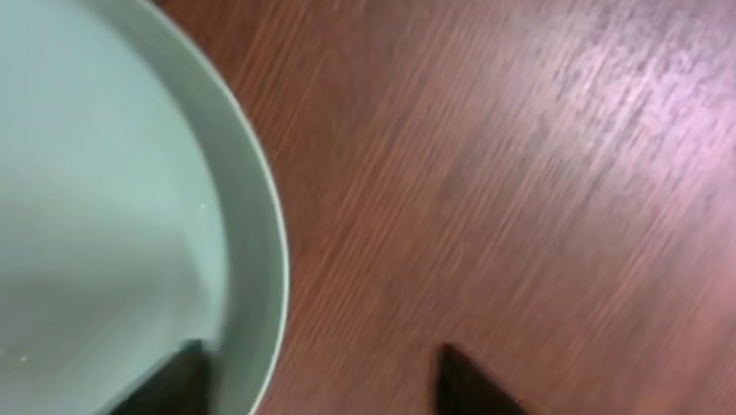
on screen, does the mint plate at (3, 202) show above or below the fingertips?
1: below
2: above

2

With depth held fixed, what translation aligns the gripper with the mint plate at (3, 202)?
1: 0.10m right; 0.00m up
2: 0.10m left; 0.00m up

2

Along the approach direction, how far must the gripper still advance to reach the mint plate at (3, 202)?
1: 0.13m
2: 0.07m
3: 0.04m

2

